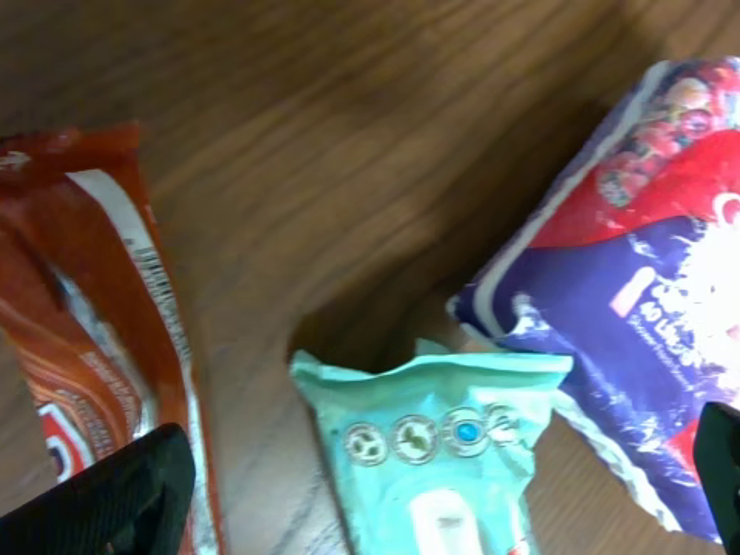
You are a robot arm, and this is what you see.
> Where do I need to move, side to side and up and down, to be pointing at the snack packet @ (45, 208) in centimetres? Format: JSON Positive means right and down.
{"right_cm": -9.1, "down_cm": -3.7}
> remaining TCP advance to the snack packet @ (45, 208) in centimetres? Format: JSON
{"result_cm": 4.1}
